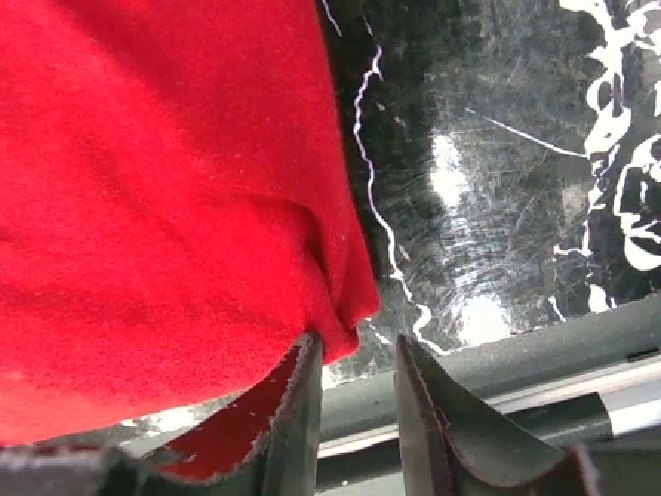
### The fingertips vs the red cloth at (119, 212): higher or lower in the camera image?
lower

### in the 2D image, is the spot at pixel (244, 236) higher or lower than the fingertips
higher

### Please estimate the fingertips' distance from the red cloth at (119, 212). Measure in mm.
66 millimetres

